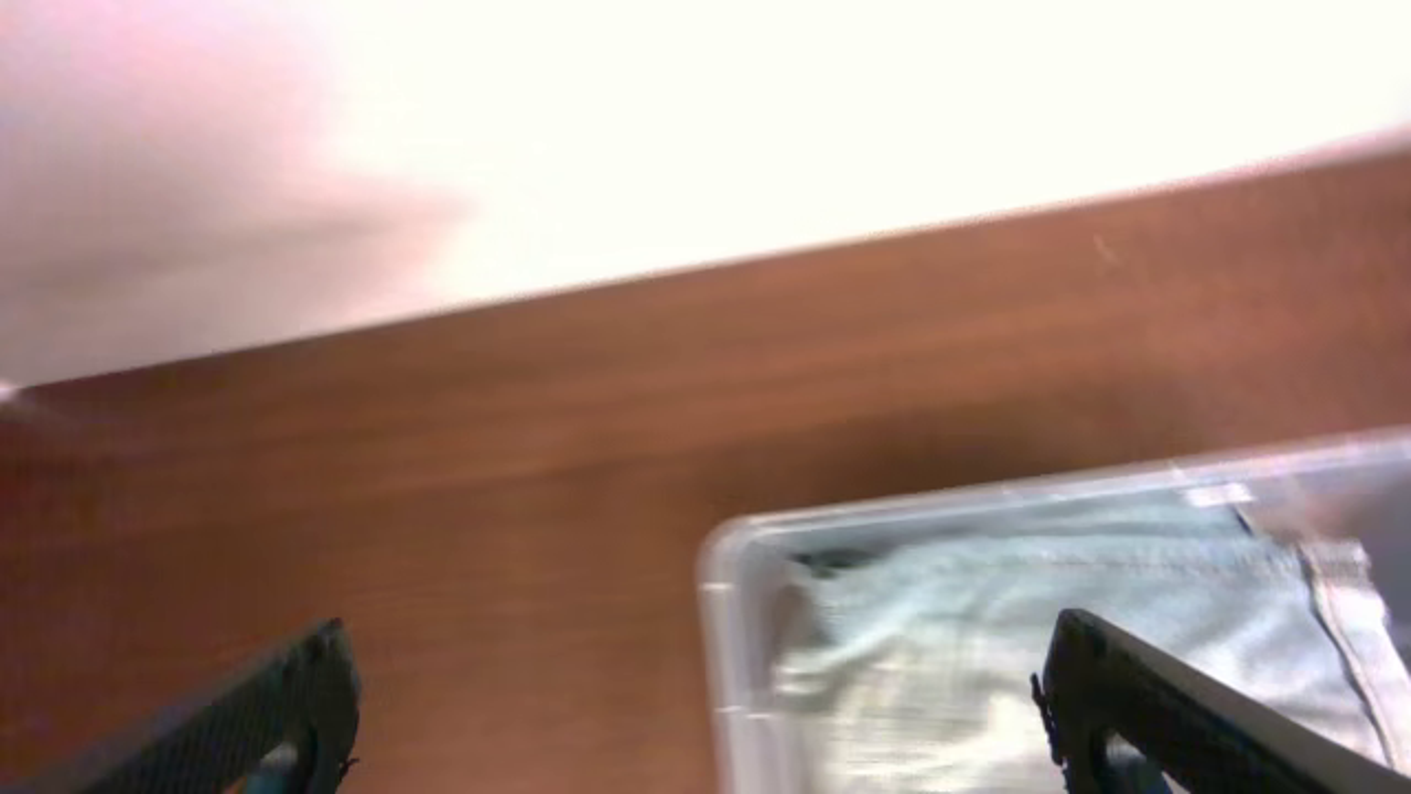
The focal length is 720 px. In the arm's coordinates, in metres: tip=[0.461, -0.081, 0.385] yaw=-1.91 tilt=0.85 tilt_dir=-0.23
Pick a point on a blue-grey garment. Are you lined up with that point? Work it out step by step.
Blue-grey garment: at (918, 642)
Where the gripper would land, going straight down: (777, 680)
Error right in the image ≈ 0.074 m
Error up in the image ≈ 0.019 m
Image right, in the arm's axes = (cos(yaw), sin(yaw)) = (cos(-1.91), sin(-1.91)) = (-0.333, -0.943)
Image up, in the arm's axes = (-sin(yaw), cos(yaw)) = (0.943, -0.333)
Move = error right × image right + error up × image up = 0.074 × (-0.333, -0.943) + 0.019 × (0.943, -0.333) = (-0.007, -0.076) m
Goal = tip + move = (0.461, -0.081) + (-0.007, -0.076) = (0.454, -0.157) m
Length of the move = √((-0.007)² + (-0.076)²) = 0.076 m
Lined up (within 0.02 m)? 0.076 ≥ 0.02, so no
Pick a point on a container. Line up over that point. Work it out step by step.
Container: at (1319, 488)
Where the gripper would land, going straight down: (777, 680)
Error right in the image ≈ 0.281 m
Error up in the image ≈ 0.093 m
Image right, in the arm's axes = (cos(yaw), sin(yaw)) = (cos(-1.91), sin(-1.91)) = (-0.333, -0.943)
Image up, in the arm's axes = (-sin(yaw), cos(yaw)) = (0.943, -0.333)
Move = error right × image right + error up × image up = 0.281 × (-0.333, -0.943) + 0.093 × (0.943, -0.333) = (-0.006, -0.296) m
Goal = tip + move = (0.461, -0.081) + (-0.006, -0.296) = (0.455, -0.377) m
Length of the move = √((-0.006)² + (-0.296)²) = 0.296 m
Lined up before the move (within 0.02 m)? 0.296 ≥ 0.02, so no
